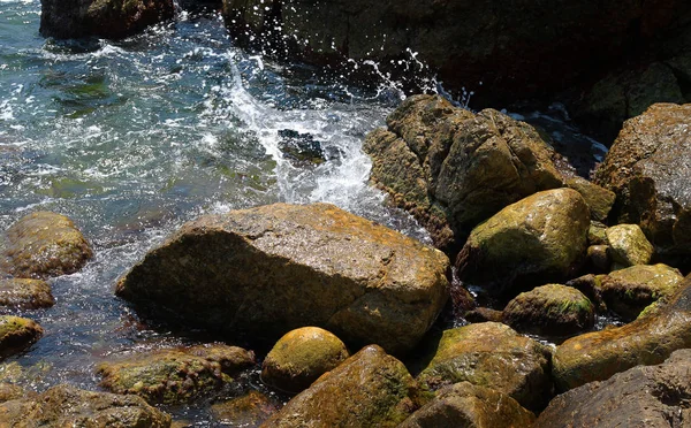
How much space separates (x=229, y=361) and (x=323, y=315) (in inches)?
37.9

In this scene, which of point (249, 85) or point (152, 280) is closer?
point (152, 280)

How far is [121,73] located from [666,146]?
989 cm

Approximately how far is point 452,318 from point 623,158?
10.5 ft

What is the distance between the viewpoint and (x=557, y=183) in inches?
343

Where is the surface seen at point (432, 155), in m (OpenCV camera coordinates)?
(1.10, -0.73, 9.41)

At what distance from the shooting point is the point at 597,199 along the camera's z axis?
8.81 metres

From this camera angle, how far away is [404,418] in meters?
6.03

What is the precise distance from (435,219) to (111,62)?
334 inches

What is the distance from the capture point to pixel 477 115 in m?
9.03

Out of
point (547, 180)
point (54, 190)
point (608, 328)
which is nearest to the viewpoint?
point (608, 328)

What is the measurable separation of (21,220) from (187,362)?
12.7 ft

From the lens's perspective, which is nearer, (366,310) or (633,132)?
(366,310)

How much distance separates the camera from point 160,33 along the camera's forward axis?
16031 mm

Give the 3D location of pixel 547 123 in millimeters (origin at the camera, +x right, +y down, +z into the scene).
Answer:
(3195, -1429, 11812)

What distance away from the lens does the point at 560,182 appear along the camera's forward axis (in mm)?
8727

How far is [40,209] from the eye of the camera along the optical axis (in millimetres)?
9930

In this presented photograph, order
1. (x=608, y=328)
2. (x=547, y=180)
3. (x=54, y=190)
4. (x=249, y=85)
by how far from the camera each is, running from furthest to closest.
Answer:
1. (x=249, y=85)
2. (x=54, y=190)
3. (x=547, y=180)
4. (x=608, y=328)

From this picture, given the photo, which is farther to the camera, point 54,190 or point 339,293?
point 54,190

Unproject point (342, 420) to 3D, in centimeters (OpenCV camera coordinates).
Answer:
(-2, 161, 583)

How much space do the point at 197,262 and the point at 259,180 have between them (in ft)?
11.1

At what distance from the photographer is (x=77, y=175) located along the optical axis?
10859 mm

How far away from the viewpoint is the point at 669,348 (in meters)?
5.87
